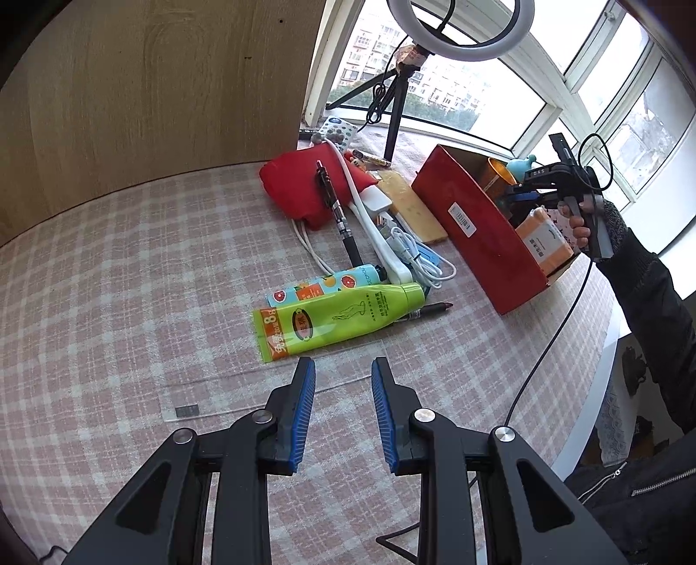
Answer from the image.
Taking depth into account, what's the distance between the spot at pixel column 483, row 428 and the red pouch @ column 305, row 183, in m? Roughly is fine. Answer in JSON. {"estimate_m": 0.33}
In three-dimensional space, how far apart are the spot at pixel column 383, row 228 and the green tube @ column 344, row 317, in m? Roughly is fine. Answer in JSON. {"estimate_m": 0.12}
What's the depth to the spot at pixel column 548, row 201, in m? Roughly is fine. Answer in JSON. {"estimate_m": 0.35}
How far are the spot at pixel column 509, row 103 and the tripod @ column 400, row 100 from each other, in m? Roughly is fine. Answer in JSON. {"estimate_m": 0.58}
